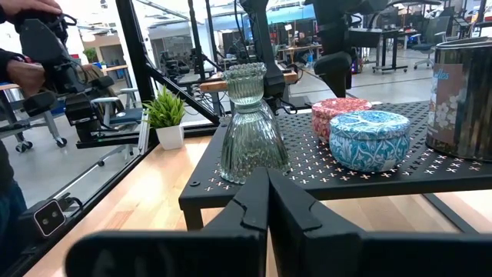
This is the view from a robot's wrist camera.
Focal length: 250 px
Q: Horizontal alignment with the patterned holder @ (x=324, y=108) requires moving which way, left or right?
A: right
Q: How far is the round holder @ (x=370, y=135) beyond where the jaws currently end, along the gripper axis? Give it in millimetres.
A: 83 mm
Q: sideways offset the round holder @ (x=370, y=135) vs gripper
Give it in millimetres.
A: 84 mm to the right
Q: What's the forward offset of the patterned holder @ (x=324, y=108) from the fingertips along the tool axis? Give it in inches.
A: 6.9 in
